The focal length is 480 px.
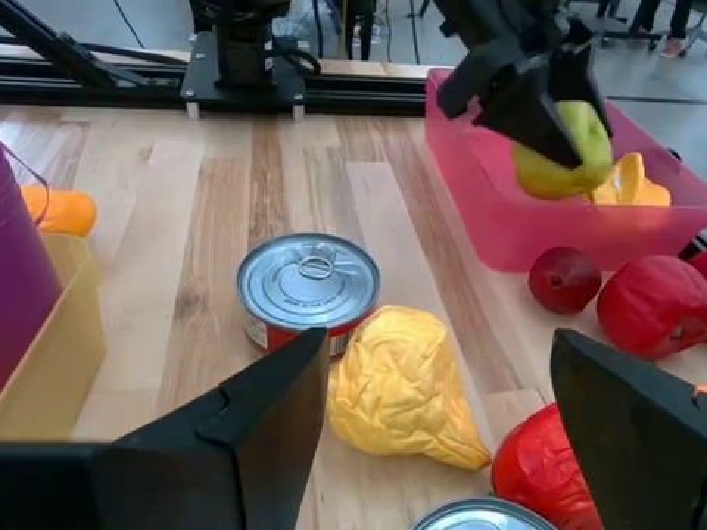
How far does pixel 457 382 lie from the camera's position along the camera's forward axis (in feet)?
0.74

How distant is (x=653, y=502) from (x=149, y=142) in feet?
1.59

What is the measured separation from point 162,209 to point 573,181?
311mm

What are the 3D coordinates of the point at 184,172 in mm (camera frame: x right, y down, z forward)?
(-145, -80, 428)

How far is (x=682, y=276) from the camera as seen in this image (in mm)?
275

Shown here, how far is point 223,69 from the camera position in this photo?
0.51 metres

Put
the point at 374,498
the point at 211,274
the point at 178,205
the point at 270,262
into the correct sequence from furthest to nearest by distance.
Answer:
the point at 178,205
the point at 211,274
the point at 270,262
the point at 374,498

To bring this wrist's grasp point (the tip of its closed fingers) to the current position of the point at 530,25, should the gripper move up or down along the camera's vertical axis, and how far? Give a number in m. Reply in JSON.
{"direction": "up", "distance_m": 0.183}

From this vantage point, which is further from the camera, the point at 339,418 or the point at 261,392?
the point at 339,418

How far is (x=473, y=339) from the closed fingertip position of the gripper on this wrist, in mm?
208

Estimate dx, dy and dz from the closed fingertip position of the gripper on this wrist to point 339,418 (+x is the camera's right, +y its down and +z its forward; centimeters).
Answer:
(-2.6, 5.2, 11.4)

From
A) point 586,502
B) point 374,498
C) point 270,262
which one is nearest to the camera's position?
point 586,502

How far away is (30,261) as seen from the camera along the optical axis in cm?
20.8

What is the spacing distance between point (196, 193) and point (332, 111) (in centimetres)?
20.7

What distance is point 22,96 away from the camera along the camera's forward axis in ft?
1.62

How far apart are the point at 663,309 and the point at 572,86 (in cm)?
19.5

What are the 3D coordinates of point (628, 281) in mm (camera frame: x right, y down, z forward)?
(171, 11, 283)

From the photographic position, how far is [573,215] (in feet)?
1.02

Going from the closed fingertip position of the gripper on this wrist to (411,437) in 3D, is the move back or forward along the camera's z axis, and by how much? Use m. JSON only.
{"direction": "forward", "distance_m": 0.107}

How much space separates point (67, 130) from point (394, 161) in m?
0.31

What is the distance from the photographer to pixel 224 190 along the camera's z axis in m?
0.41

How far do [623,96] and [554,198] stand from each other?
334.3 cm

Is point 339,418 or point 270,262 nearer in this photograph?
point 339,418

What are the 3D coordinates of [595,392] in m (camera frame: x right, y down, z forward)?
(0.044, 0.023, 0.082)

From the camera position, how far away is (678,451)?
0.06 m

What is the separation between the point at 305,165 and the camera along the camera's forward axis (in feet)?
1.49

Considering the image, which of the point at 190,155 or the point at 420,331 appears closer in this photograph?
the point at 420,331
